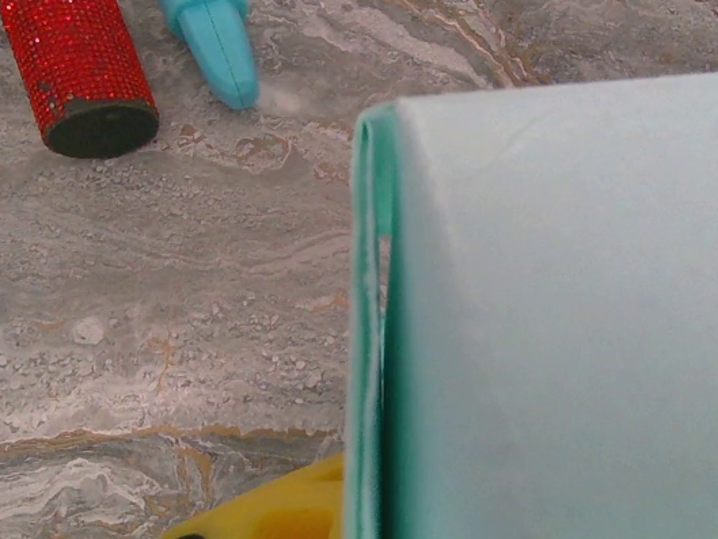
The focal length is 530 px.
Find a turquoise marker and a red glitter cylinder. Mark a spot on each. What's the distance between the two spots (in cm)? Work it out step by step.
Turquoise marker: pixel (205, 6), depth ≈ 19.4 cm
Red glitter cylinder: pixel (94, 107), depth ≈ 17.1 cm
Difference in the image plane ≈ 5.3 cm
Depth difference = 19.4 − 17.1 = 2.3 cm
Total distance = √(difference in the image plane² + depth difference²) = √(5.3² + 2.3²) = 5.8 cm
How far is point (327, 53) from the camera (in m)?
0.229
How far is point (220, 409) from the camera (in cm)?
19.4
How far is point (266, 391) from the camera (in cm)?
19.9
